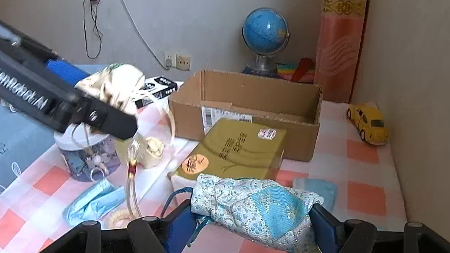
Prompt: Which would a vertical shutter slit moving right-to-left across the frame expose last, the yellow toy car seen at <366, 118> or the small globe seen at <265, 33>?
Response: the small globe

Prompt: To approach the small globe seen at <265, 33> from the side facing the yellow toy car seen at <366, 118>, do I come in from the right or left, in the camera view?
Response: right

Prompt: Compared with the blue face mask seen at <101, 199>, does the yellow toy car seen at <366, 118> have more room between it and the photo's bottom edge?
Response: yes

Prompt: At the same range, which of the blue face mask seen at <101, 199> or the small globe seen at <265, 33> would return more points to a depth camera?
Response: the small globe

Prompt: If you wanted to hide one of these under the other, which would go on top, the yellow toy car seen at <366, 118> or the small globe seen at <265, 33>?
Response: the small globe

